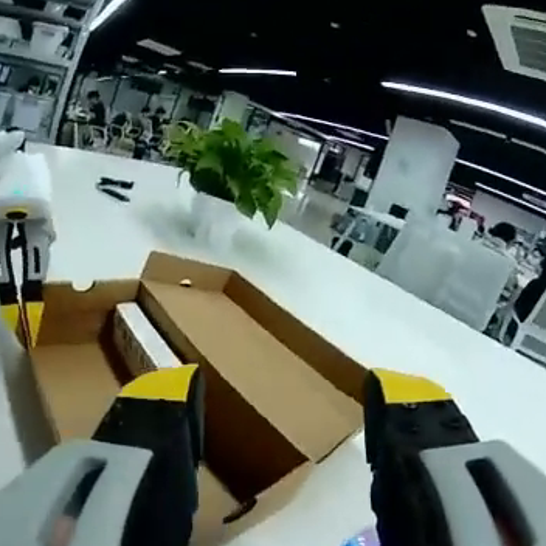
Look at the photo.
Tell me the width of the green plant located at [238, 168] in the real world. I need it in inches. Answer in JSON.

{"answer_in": 7.2}

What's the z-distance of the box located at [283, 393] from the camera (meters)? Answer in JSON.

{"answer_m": 0.287}

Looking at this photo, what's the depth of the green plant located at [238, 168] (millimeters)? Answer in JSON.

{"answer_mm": 809}

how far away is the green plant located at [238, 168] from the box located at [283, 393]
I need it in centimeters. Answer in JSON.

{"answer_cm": 61.2}

